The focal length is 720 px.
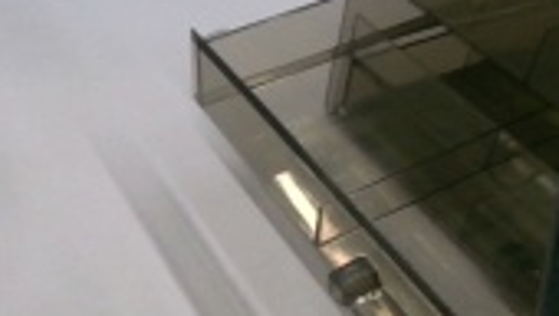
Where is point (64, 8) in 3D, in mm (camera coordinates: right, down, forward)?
(-112, -78, 360)

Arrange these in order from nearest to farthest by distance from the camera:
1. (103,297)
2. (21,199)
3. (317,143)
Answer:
(103,297) → (21,199) → (317,143)

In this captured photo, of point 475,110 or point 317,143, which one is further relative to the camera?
point 317,143

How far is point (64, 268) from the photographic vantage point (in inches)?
9.37

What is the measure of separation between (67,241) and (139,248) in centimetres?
2.6

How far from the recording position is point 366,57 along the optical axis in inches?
10.90

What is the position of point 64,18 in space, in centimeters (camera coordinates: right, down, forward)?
(-11.0, -7.1, 35.3)

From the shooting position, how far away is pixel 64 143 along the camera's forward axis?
0.284 meters

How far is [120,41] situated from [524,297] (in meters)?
0.210

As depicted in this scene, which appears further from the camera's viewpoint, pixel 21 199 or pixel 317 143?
pixel 317 143

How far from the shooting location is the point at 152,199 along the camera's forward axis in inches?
10.54

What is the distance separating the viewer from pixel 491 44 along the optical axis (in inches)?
8.90

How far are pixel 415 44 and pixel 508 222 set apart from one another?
2.60 inches

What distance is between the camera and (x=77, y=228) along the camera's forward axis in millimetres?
252

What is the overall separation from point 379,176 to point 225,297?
8.6 cm

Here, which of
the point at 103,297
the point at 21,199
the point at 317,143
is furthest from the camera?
the point at 317,143

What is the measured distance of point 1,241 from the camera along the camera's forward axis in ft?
0.794

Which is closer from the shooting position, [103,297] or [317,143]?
[103,297]

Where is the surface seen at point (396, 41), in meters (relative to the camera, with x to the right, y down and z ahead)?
(0.040, -0.041, 0.262)

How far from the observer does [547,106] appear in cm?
21.5

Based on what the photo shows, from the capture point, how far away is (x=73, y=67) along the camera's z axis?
1.059ft

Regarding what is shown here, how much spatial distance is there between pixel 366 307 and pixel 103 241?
106 mm

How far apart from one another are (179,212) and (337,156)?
2.80 inches
